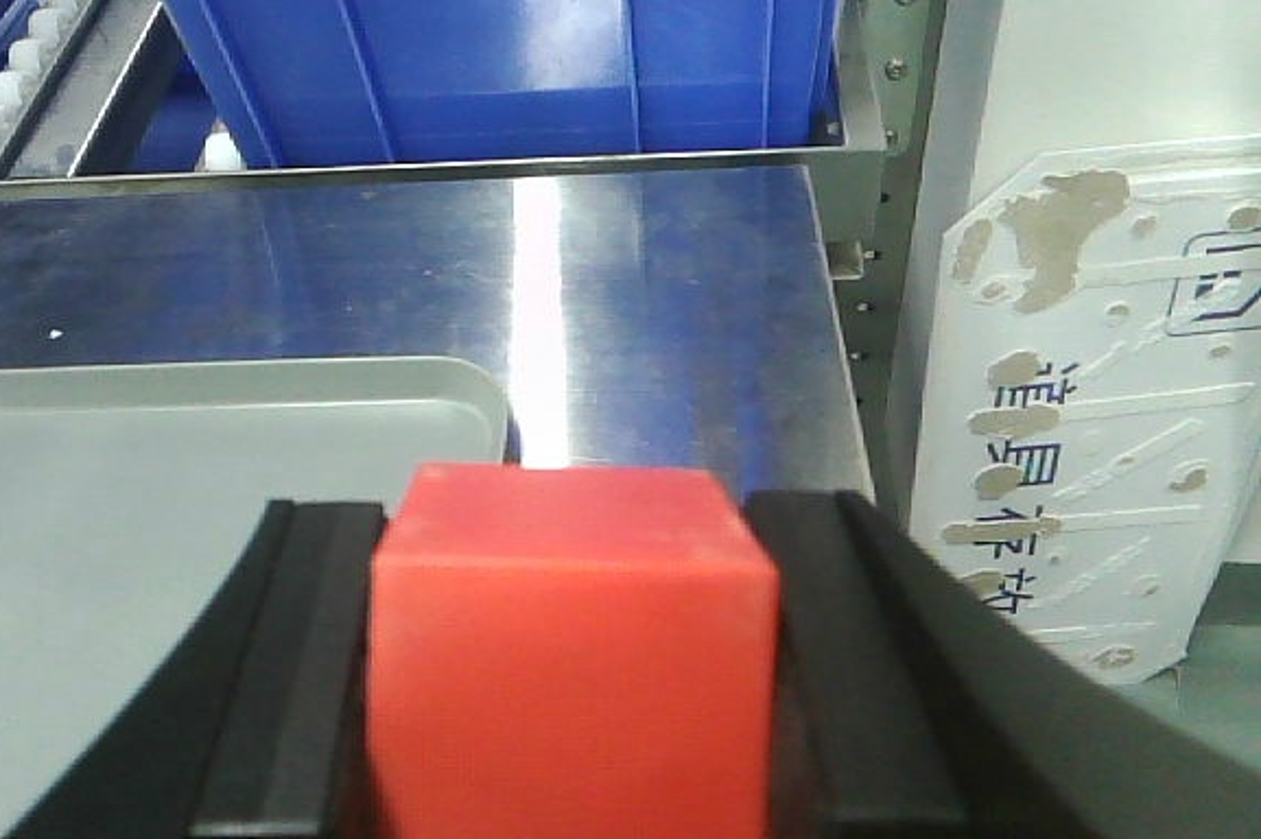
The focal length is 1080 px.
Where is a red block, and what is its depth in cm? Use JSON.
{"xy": [564, 665], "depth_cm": 8.9}
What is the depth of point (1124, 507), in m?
1.025
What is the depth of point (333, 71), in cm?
53.5
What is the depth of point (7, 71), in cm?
76.2
